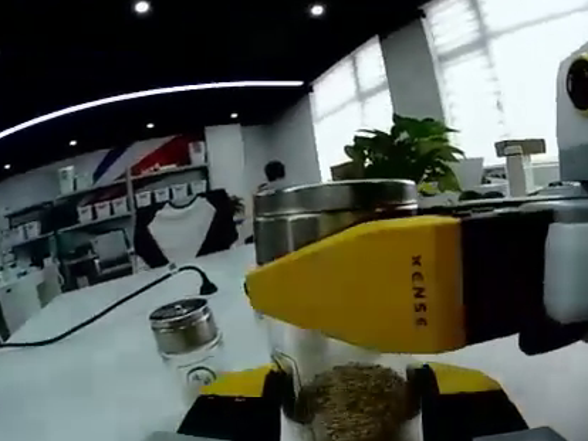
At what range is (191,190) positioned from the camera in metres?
4.93

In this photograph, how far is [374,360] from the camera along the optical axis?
8.0 centimetres

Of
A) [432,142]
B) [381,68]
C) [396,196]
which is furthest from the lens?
[381,68]

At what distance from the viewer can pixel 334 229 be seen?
0.07 m

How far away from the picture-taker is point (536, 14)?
4.196 feet

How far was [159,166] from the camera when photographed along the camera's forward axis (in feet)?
16.12

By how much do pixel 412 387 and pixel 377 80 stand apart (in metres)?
3.51

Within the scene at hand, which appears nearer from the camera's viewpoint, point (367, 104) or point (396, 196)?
point (396, 196)

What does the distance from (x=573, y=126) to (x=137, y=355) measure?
0.44 m

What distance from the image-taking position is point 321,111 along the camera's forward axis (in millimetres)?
4201

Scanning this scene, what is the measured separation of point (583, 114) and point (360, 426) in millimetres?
144

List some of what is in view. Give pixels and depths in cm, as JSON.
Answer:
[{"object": "potted plant", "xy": [404, 153], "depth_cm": 82.7}]

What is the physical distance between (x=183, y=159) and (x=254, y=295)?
18.037 ft

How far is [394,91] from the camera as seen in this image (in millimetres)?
2820

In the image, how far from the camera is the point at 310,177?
4781 mm

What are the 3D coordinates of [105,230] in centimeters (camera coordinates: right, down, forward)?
(-320.2, 11.5, 430.4)

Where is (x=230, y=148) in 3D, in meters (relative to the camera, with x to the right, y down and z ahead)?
(-1.190, -1.318, 5.314)
